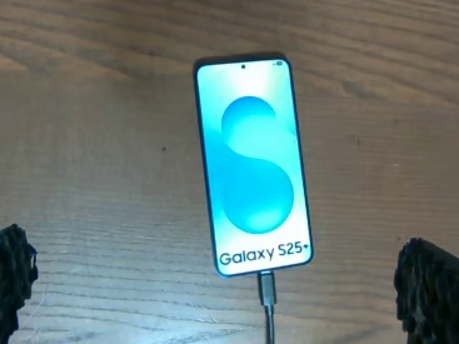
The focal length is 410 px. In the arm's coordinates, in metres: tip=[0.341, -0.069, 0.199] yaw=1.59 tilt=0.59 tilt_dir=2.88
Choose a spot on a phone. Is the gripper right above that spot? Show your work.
Phone: pixel (243, 81)
Going straight down, the gripper lands at: (160, 196)
Offset right in the image: about 0.060 m
Offset up in the image: about 0.085 m
Image right, in the arm's axes = (cos(yaw), sin(yaw)) = (cos(1.59), sin(1.59)) = (-0.019, 1.000)
Image up, in the arm's axes = (-sin(yaw), cos(yaw)) = (-1.000, -0.019)
Move = offset right * image right + offset up * image up = 0.060 * (-0.019, 1.000) + 0.085 * (-1.000, -0.019) = (-0.086, 0.058) m
Target = tip + move = (0.341, -0.069) + (-0.086, 0.058) = (0.255, -0.011) m
Distance to move = sqrt((-0.086)^2 + 0.058^2) = 0.104 m
Lined up (within 0.02 m)? 0.104 >= 0.02, so no
